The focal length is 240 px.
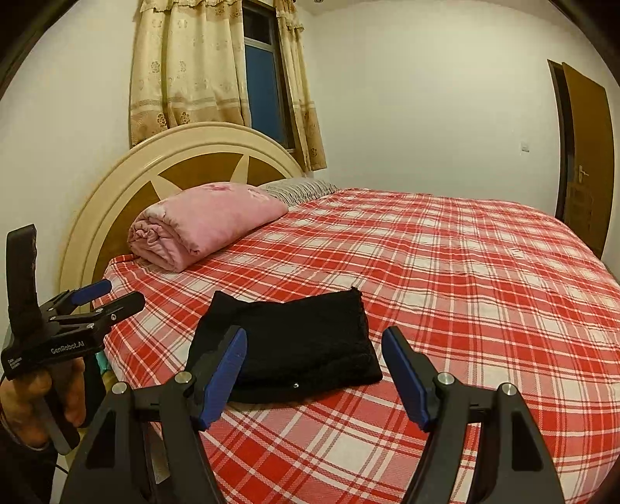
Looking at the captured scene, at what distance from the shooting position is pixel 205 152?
1.097 metres

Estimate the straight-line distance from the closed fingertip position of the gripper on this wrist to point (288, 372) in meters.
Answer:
0.197

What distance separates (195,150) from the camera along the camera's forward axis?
104.2 centimetres

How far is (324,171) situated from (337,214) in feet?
4.097

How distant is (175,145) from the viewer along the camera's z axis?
0.935 m

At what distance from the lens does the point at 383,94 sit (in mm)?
1772

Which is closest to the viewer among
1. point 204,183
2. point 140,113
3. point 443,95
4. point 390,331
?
point 390,331

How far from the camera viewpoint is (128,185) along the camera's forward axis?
0.787 metres

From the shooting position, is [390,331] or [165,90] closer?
[390,331]

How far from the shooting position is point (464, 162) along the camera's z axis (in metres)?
1.720

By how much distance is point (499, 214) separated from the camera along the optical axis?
2.957ft

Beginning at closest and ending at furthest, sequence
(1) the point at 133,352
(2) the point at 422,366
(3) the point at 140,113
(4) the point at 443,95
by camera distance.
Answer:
(2) the point at 422,366 < (1) the point at 133,352 < (3) the point at 140,113 < (4) the point at 443,95

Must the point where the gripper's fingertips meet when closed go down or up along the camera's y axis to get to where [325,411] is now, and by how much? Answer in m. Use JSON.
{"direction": "down", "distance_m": 0.153}

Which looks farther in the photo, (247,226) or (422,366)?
(247,226)

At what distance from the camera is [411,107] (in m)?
1.720

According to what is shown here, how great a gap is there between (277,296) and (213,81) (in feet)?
4.537

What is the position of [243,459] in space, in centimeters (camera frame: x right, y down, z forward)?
(-8.5, 24.0, 21.6)

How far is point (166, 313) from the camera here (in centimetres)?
48.7

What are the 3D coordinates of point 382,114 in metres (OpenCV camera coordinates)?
(0.675, -1.453, 1.880)

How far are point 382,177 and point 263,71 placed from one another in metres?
1.498

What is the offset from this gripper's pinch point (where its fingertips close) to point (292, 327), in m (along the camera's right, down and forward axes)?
(-0.034, 0.064, 0.257)

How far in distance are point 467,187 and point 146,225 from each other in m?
2.401

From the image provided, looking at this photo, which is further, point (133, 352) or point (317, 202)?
point (317, 202)

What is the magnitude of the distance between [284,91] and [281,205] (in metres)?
1.339

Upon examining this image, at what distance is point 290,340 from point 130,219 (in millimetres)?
980

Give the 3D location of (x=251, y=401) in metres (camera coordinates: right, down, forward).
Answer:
(-0.083, 0.185, 0.281)

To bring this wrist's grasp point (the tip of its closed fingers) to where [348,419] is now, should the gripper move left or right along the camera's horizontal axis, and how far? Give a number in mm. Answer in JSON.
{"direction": "right", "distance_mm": 45}
